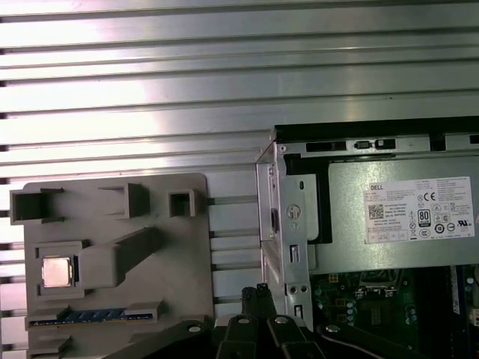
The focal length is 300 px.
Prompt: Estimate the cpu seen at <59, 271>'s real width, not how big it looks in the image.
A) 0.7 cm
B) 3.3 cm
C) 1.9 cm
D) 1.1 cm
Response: B

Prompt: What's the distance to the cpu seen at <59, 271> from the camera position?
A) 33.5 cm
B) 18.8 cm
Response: A

